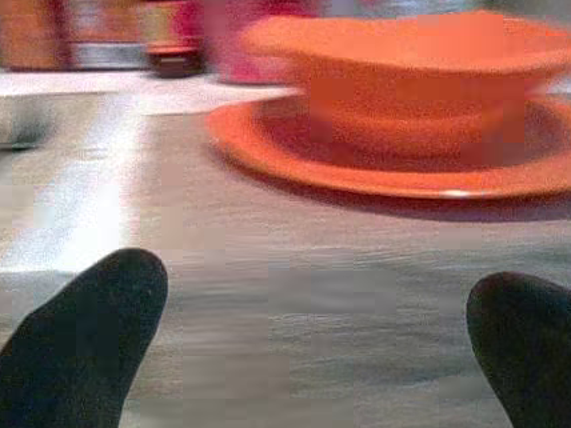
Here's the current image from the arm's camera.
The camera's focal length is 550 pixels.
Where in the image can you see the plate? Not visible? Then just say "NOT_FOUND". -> (x=430, y=163)
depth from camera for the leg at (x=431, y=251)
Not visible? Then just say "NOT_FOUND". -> NOT_FOUND
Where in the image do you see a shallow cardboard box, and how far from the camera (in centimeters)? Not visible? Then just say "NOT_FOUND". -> NOT_FOUND
